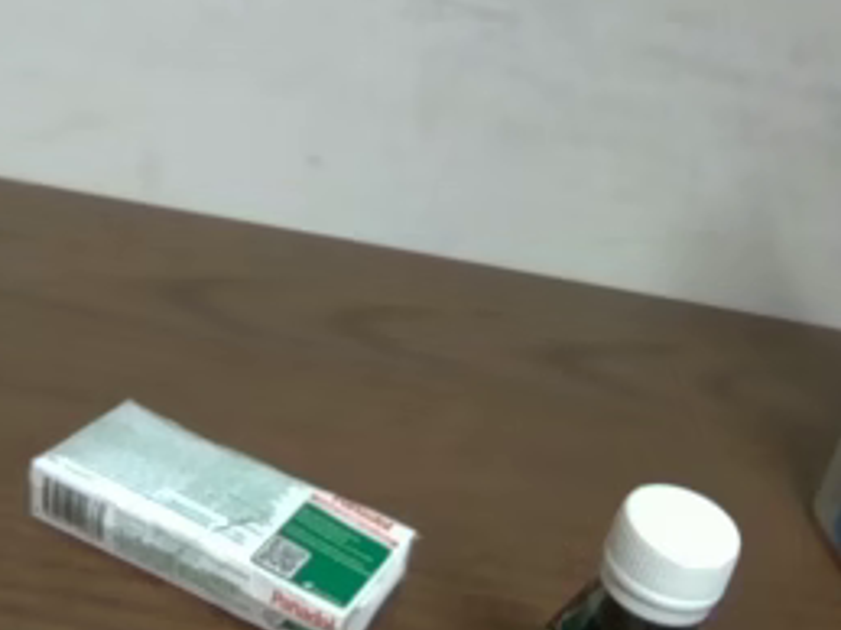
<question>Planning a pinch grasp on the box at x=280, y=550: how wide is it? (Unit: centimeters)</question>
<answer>4.9 cm</answer>
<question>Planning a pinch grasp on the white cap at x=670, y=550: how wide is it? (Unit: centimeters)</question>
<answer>2.9 cm</answer>
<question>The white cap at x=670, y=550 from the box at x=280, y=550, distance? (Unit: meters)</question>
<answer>0.140 m</answer>
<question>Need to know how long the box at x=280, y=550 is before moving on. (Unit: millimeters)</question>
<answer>121 mm</answer>
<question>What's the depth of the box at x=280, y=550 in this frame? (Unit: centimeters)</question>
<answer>33.5 cm</answer>
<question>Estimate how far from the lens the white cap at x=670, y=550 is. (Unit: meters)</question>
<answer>0.243 m</answer>
